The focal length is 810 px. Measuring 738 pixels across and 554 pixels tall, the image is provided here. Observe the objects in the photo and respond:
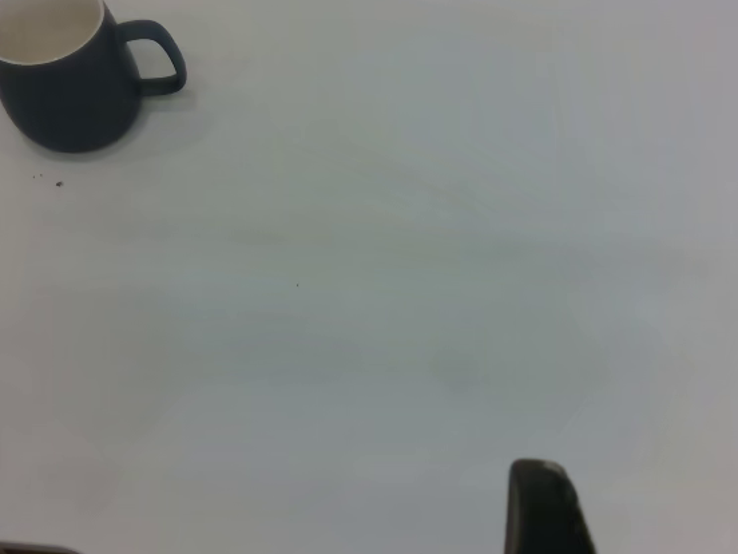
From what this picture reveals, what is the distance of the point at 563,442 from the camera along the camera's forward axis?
0.469 metres

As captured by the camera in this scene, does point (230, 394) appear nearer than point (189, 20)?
Yes

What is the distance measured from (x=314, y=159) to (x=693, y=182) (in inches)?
10.12

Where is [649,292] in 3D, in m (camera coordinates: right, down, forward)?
(0.176, 0.010, 0.515)

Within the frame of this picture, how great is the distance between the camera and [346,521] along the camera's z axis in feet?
1.470

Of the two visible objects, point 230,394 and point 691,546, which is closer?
point 691,546

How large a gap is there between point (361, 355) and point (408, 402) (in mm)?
41

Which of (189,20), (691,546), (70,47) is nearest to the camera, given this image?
(691,546)

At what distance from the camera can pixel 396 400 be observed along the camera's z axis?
18.96 inches

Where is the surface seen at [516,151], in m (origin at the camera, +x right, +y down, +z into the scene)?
(0.103, -0.087, 0.569)

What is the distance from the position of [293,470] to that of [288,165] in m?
0.215

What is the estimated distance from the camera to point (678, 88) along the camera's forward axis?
59.4 centimetres

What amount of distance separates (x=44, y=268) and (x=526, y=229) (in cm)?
31.4

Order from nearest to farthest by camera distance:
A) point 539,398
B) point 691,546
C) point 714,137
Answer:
point 691,546
point 539,398
point 714,137

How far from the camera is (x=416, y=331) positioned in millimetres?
504

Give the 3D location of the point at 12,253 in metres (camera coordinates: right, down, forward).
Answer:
(-0.232, -0.015, 0.533)

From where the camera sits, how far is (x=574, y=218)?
54.2cm

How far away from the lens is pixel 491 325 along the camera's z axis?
50.5cm

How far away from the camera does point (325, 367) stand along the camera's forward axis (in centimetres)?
49.2

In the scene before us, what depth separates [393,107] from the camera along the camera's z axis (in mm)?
589

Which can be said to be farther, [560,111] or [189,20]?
[189,20]

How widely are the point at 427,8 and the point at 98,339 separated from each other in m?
0.350

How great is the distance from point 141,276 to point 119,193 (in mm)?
68
